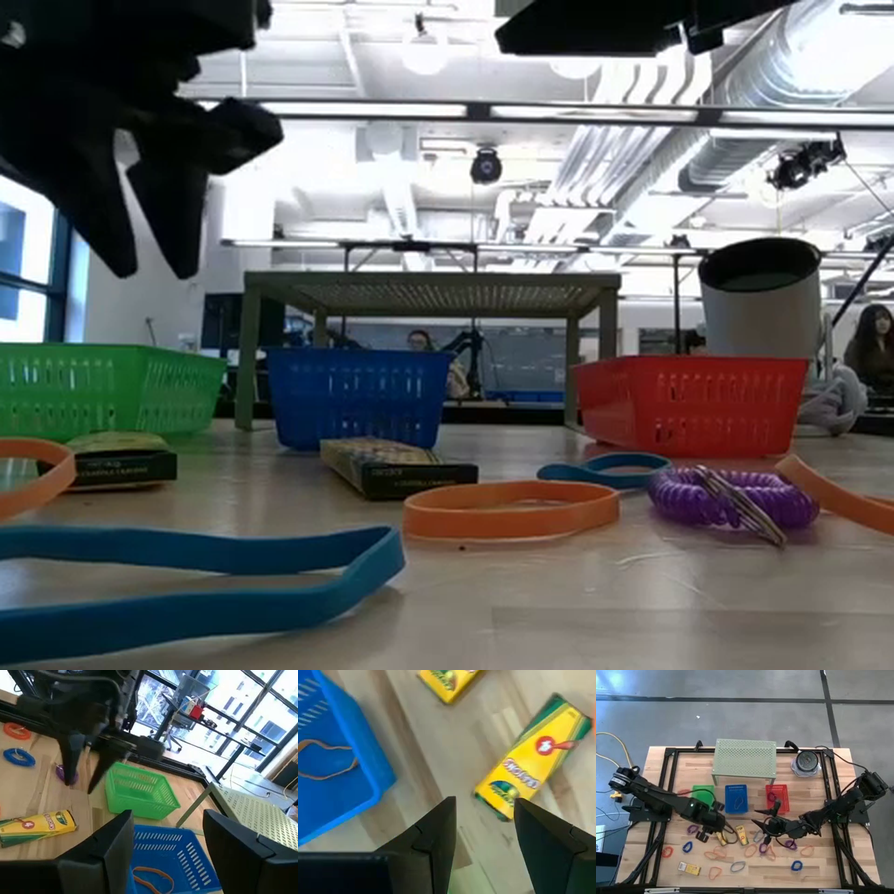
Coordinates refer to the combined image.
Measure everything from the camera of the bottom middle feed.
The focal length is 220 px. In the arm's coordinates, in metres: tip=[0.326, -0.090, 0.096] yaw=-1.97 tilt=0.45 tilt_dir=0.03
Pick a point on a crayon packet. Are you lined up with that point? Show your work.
Crayon packet: at (532, 763)
Where the gripper would land: (495, 801)
Offset right in the picture: about 0.029 m
Offset up in the picture: about 0.030 m
Picture right, in the arm's axes = (cos(yaw), sin(yaw)) = (cos(-1.97), sin(-1.97)) = (-0.389, -0.921)
Picture up, in the arm's axes = (-sin(yaw), cos(yaw)) = (0.921, -0.389)
Move = offset right * picture right + offset up * picture up = 0.029 * (-0.389, -0.921) + 0.030 * (0.921, -0.389) = (0.016, -0.038) m
Goal = tip + move = (0.326, -0.090) + (0.016, -0.038) = (0.342, -0.128) m
Length of the move = sqrt(0.016^2 + (-0.038)^2) = 0.041 m
Lined up (within 0.02 m)? 0.041 >= 0.02, so no
